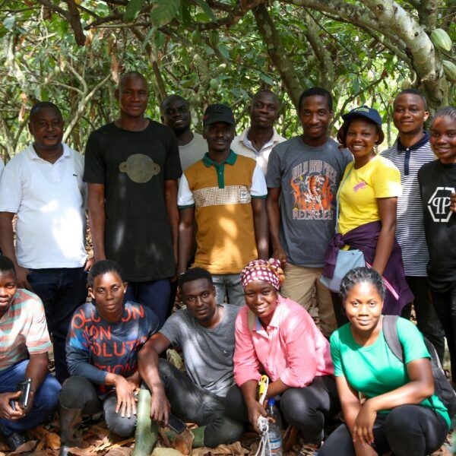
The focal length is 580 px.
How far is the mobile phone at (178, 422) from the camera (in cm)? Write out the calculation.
Edge pixels: (168, 419), (185, 430)
Physical span across the view ≈ 11.7 cm
Span in pixels = √((185 − 168)² + (430 − 419)²) = 20 px
Distance = focal length × physical span ÷ span in pixels = 580 × 11.7 ÷ 20 = 339.3 cm
